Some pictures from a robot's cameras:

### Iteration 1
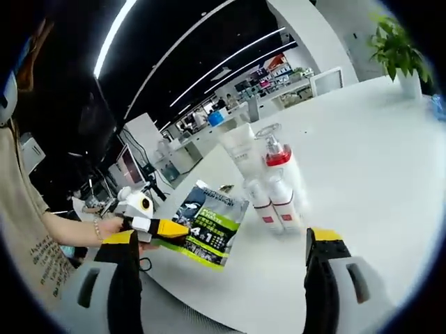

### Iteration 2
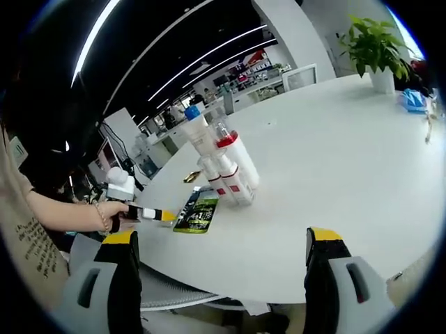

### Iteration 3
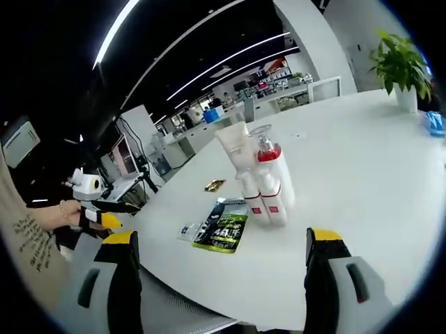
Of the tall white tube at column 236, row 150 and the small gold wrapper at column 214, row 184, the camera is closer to the tall white tube.
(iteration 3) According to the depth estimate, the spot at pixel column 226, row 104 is 509.2cm from the camera.
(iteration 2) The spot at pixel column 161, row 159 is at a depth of 372.8cm.
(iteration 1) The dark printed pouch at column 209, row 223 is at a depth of 21.1cm.
